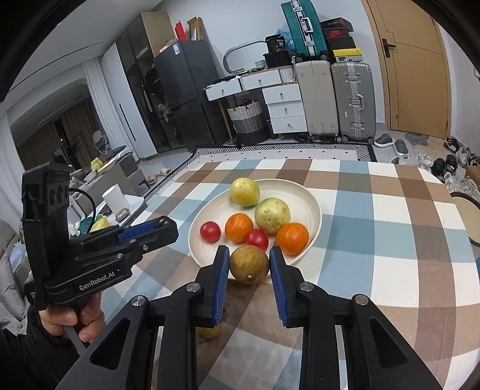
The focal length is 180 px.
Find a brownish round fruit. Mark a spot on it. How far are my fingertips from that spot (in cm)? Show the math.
Where the fingertips would meet: pixel (250, 259), depth ≈ 12.9 cm
Brownish round fruit: pixel (248, 264), depth ≈ 11.2 cm
Ahead = object depth − fingertip depth = 11.2 − 12.9 = -1.7 cm
Right of the fingertips ≈ -0.1 cm
Down from the fingertips ≈ -0.1 cm
Straight-line distance = √(ahead² + right² + down²) = √((-1.7)² + (-0.1)² + (-0.1)²) = 1.7 cm
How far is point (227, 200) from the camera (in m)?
0.337
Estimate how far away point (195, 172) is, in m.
0.529
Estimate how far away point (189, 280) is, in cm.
23.6
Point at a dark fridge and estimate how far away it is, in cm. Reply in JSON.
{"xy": [186, 96], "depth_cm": 176.1}
